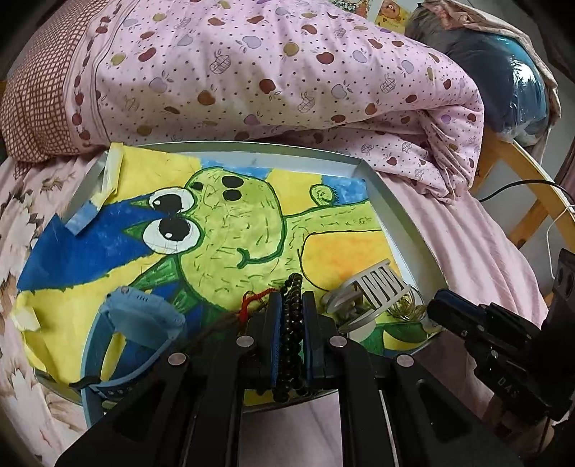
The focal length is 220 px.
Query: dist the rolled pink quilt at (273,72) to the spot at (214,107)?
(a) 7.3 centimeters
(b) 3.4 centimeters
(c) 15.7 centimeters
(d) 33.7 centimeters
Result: (a)
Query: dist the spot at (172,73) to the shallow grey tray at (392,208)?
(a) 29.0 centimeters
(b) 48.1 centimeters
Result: (a)
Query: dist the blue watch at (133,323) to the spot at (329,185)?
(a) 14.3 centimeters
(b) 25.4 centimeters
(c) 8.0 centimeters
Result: (b)
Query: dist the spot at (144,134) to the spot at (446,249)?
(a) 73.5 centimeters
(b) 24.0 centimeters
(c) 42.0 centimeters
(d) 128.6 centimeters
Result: (c)
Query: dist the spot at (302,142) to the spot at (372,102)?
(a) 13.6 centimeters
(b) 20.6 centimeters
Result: (a)
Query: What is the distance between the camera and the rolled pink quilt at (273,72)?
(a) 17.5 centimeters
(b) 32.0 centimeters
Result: (a)
